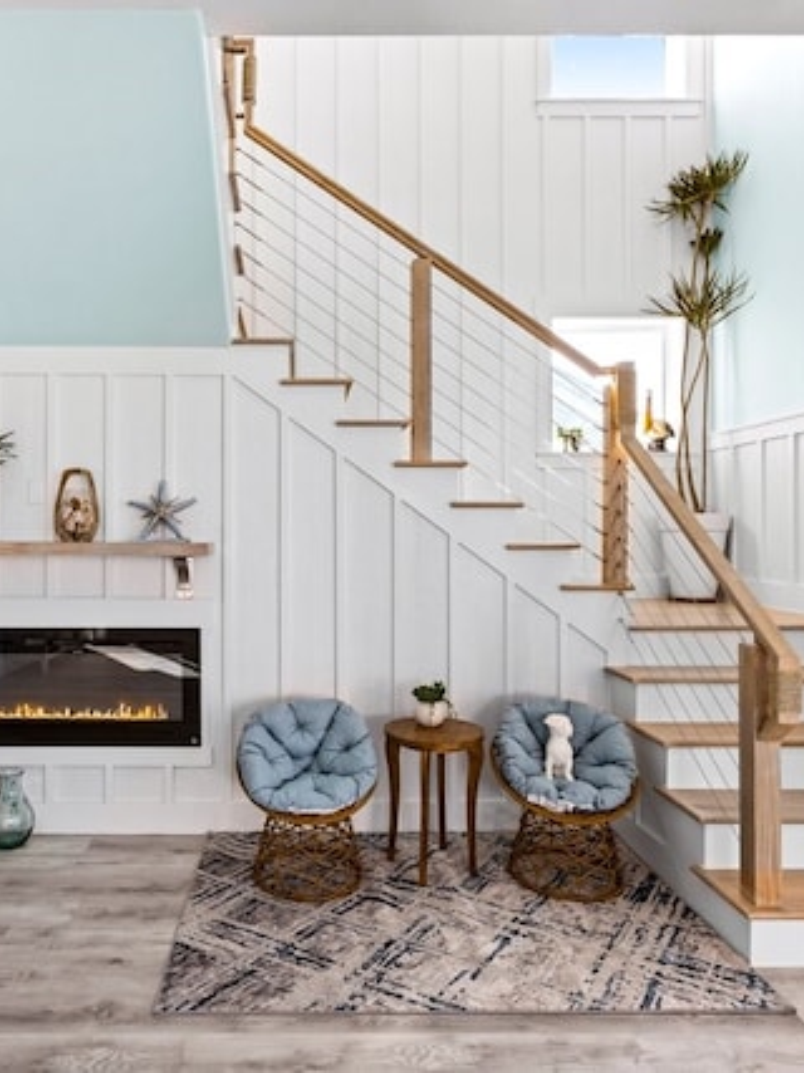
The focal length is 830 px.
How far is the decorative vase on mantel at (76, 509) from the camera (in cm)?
383.2
